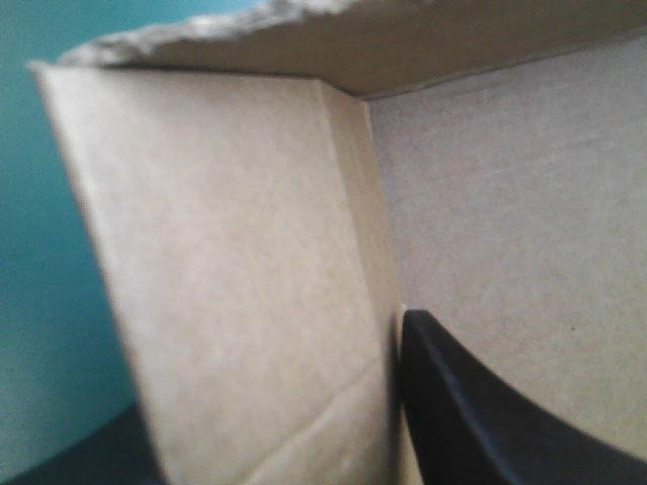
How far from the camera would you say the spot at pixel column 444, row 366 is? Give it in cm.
approx. 8.9 centimeters
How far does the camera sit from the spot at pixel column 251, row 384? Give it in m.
approx. 0.071 meters
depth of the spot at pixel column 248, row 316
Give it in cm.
approx. 7.3 centimeters
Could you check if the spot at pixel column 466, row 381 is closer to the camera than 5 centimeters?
no
